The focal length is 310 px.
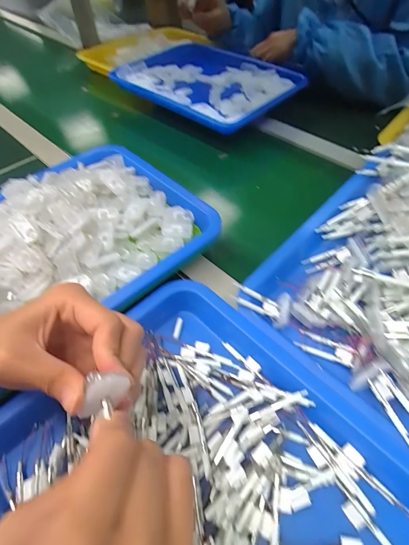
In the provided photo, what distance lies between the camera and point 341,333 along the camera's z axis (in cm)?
30.4

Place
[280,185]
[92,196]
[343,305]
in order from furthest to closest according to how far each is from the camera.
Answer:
[280,185] > [92,196] > [343,305]

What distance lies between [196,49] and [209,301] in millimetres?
685

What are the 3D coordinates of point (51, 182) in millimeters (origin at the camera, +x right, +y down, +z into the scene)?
(-198, -117, 396)

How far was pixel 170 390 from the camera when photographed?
27.9cm

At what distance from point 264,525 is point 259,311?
168 millimetres

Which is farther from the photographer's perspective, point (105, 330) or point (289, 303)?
point (289, 303)

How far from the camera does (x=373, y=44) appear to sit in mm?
571

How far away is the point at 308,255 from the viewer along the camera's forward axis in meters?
0.357

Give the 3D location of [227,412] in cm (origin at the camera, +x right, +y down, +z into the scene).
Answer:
(2.0, 12.2, 26.6)

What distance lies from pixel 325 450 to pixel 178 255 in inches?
8.82

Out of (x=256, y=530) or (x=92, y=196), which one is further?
(x=92, y=196)

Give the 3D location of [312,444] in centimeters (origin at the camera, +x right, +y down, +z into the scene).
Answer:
(9.0, 14.3, 25.5)

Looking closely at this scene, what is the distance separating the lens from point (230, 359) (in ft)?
0.992

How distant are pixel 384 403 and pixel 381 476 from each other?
0.054m

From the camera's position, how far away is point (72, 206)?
36.8 centimetres

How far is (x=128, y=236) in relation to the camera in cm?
37.4

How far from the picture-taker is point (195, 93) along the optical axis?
614 millimetres

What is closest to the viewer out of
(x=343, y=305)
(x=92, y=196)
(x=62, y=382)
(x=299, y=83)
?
(x=62, y=382)

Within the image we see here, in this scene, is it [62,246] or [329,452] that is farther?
[62,246]

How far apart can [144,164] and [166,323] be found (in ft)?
0.804

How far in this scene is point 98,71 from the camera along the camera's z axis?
752 millimetres

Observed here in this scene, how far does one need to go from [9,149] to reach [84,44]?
49.7 centimetres
